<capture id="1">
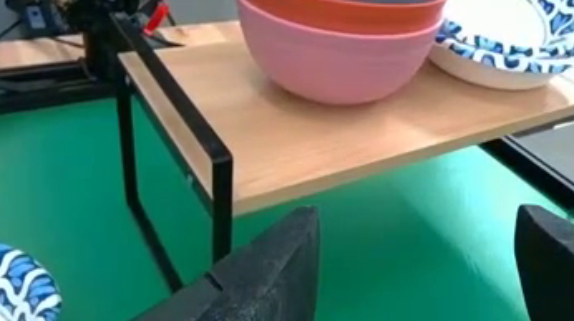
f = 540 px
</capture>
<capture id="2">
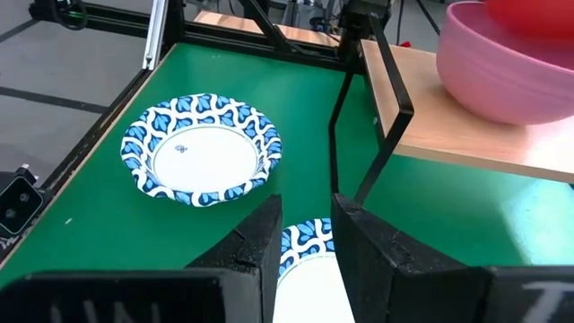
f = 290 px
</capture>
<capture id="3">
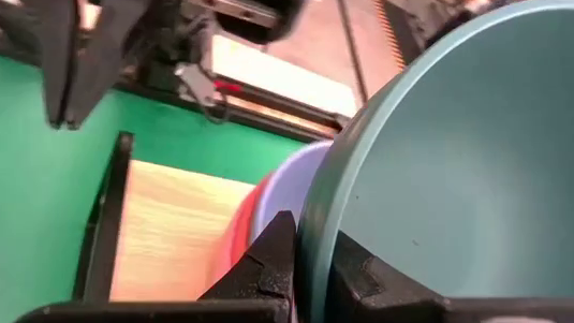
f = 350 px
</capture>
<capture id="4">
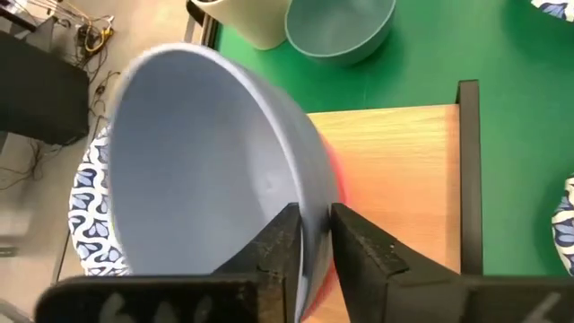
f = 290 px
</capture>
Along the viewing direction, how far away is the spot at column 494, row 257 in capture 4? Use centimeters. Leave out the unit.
30.8

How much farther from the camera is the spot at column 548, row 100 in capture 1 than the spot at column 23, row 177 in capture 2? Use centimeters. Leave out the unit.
15.5

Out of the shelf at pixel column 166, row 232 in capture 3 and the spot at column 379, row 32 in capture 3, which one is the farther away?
spot at column 379, row 32 in capture 3

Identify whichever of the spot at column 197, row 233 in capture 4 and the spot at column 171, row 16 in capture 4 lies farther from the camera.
spot at column 171, row 16 in capture 4

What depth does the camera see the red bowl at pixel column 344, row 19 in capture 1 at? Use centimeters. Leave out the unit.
31.9

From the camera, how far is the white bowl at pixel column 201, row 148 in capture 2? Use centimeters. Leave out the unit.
39.7

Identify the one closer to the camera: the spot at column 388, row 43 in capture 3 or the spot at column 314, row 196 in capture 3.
spot at column 314, row 196 in capture 3

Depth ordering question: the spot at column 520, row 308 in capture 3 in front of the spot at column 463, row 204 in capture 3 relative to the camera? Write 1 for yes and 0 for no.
1

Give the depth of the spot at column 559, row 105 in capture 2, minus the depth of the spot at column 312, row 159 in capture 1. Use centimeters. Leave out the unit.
-10.4

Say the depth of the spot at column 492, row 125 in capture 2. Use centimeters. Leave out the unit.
26.9

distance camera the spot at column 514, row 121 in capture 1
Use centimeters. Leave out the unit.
40.1

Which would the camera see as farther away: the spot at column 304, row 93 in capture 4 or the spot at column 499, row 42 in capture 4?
spot at column 304, row 93 in capture 4

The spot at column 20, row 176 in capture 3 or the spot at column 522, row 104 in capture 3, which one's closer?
spot at column 522, row 104 in capture 3

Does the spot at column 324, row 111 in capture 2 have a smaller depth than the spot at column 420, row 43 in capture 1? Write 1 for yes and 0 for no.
0

